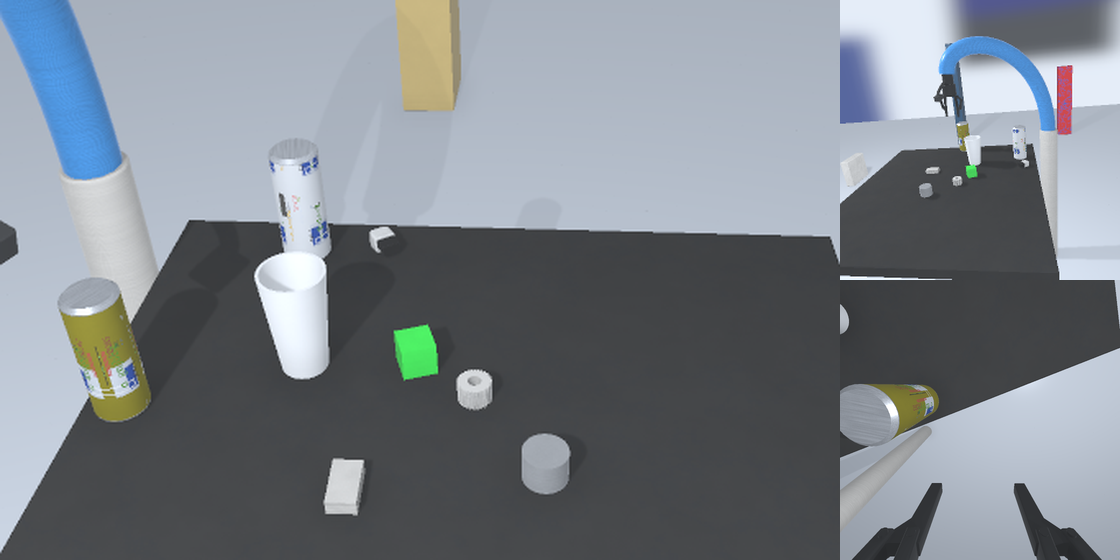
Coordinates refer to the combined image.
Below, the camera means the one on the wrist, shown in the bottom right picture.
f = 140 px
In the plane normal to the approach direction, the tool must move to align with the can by seven centimetres left and seven centimetres up.
